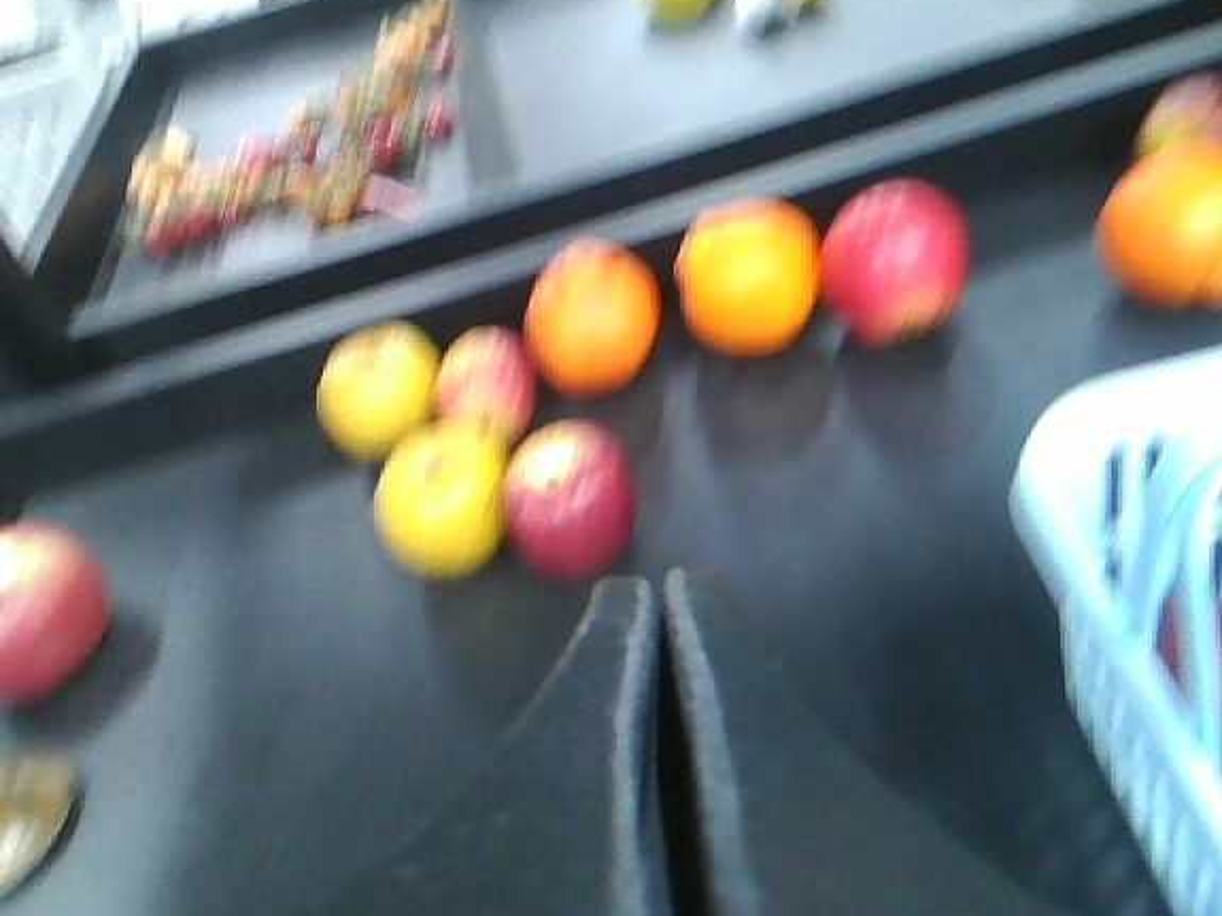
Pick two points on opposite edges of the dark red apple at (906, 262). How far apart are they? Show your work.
Real span ~ 9.3 cm
Edge pixels: (821, 262), (968, 262)
Span in the image = 968 - 821 = 147 px
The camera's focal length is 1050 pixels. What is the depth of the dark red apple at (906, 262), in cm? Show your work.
Depth = focal length * real span / span in the image = 1050 * 9.3 / 147 = 66.4 cm
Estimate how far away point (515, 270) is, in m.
0.761
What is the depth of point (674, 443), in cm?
68.8
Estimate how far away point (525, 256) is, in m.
0.769
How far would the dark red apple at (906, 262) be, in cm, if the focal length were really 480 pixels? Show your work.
Depth = focal length * real span / span in the image = 480 * 9.3 / 147 = 30.4 cm
